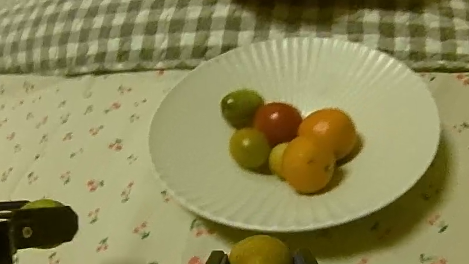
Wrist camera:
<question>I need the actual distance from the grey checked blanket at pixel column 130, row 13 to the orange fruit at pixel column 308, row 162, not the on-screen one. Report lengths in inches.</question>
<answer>12.1 in.</answer>
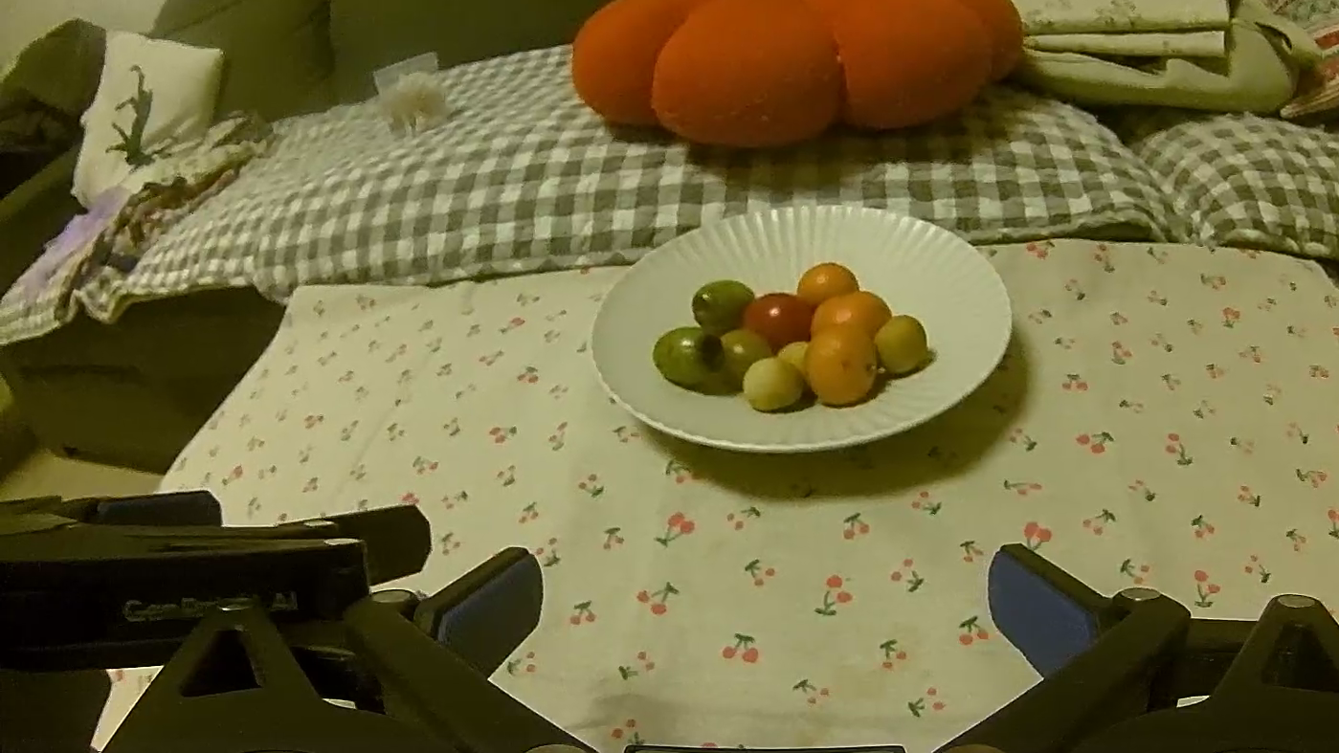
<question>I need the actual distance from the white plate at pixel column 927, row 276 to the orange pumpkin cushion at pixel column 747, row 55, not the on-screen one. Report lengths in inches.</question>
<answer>7.2 in.</answer>
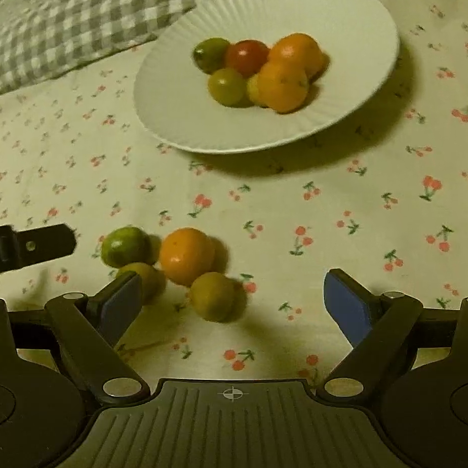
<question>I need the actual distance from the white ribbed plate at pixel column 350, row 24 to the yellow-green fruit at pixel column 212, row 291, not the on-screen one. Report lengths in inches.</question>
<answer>8.9 in.</answer>
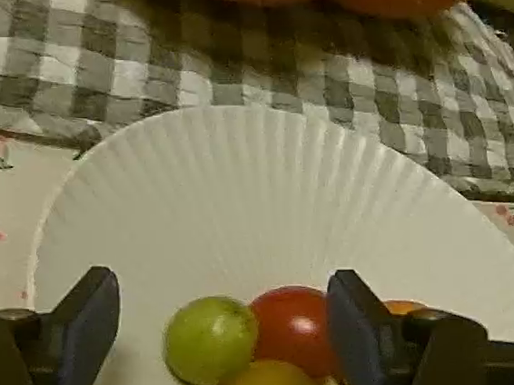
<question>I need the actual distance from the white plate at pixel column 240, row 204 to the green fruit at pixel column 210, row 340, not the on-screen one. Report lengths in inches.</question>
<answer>2.9 in.</answer>
